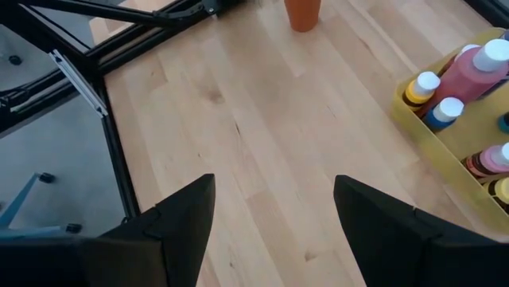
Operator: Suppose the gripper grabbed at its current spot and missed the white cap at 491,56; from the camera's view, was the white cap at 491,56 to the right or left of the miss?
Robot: Right.
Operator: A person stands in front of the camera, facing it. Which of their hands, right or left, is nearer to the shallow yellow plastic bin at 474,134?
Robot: Left.
